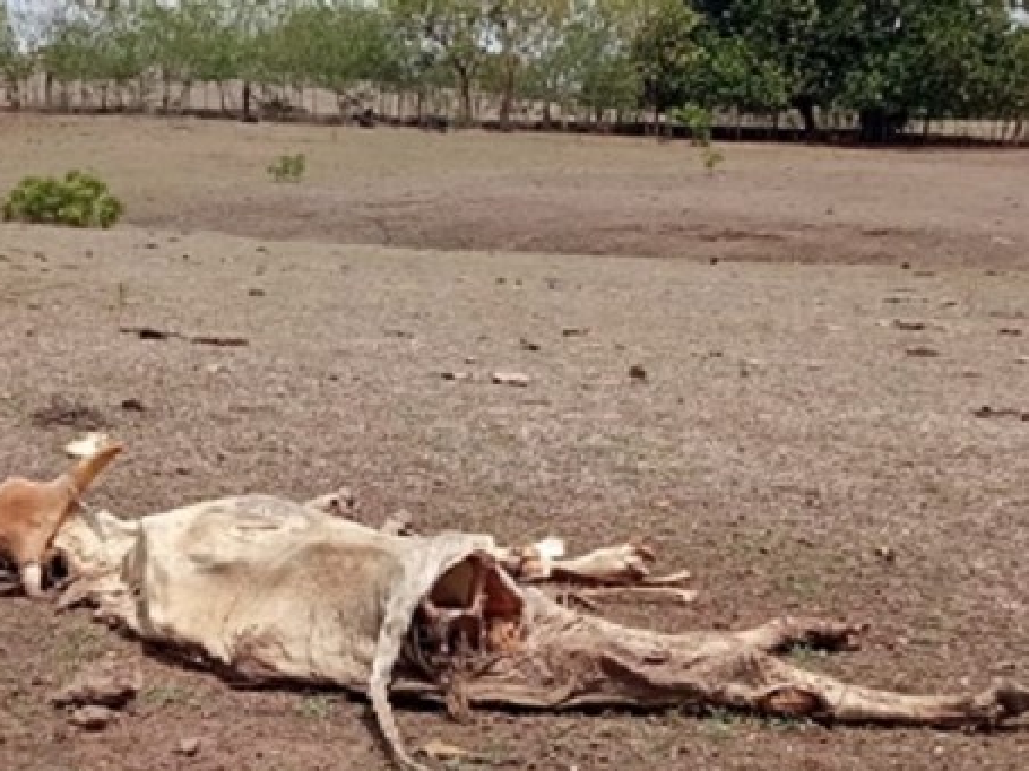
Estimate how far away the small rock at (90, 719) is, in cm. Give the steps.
Edges: (68, 718), (116, 717)
Real size ~ 11.7 cm
Apparent size = sqrt((116 - 68)**2 + (718 - 717)**2) = 48 px
Focal length ~ 1840 px
Depth = focal length * real size / apparent size = 1840 * 11.7 / 48 = 448.5 cm
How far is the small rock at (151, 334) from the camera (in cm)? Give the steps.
Edges: (120, 330), (177, 333)
Real size ~ 35.6 cm
Apparent size = sqrt((177 - 120)**2 + (333 - 330)**2) = 57 px
Depth = focal length * real size / apparent size = 1840 * 35.6 / 57 = 1149.2 cm
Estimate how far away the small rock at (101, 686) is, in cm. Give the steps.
Edges: (52, 693), (139, 692)
Real size ~ 21.9 cm
Apparent size = sqrt((139 - 52)**2 + (693 - 692)**2) = 87 px
Depth = focal length * real size / apparent size = 1840 * 21.9 / 87 = 463.2 cm
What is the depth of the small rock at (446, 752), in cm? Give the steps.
Edges: (419, 746), (482, 761)
Real size ~ 15.5 cm
Apparent size = sqrt((482 - 419)**2 + (761 - 746)**2) = 65 px
Depth = focal length * real size / apparent size = 1840 * 15.5 / 65 = 438.8 cm
